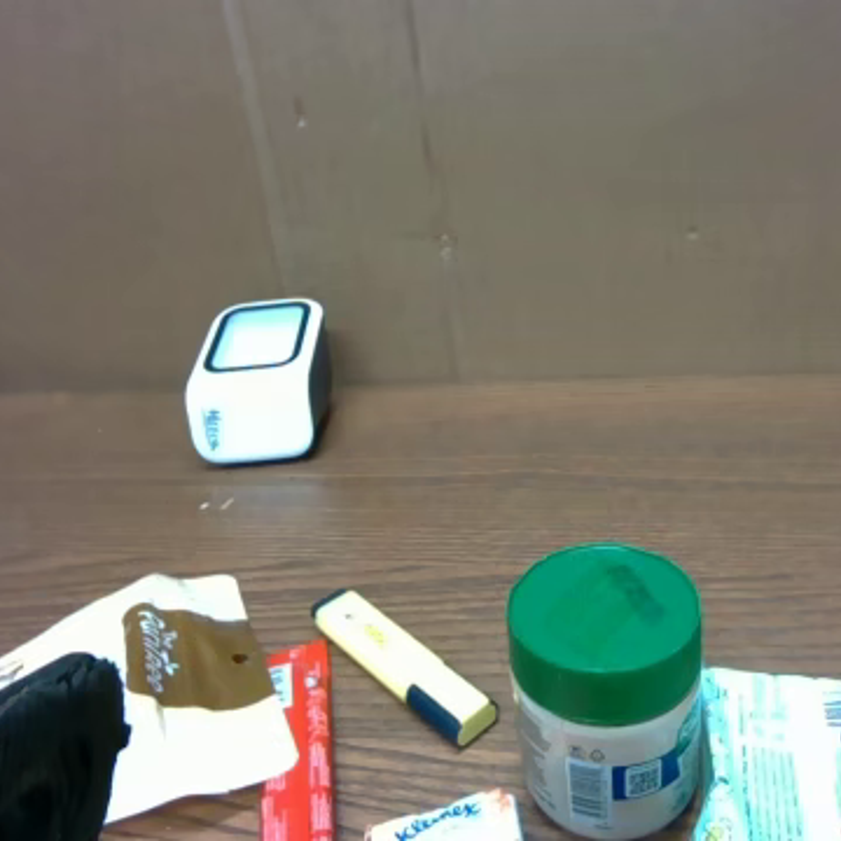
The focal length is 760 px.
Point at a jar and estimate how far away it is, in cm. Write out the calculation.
Position in the image: (606, 608)
Endpoints: (515, 691), (697, 691)
Size in the image = 697 − 515 = 182 px
Physical size ≈ 5.8 cm
Depth = focal length × physical size ÷ size in the image = 760 × 5.8 ÷ 182 = 24.2 cm
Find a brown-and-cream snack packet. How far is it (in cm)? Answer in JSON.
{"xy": [211, 737], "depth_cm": 30.7}
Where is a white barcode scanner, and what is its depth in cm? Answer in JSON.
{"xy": [258, 381], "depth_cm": 53.2}
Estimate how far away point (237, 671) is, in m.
0.346
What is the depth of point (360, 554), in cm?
43.9
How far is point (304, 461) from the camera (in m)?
0.550
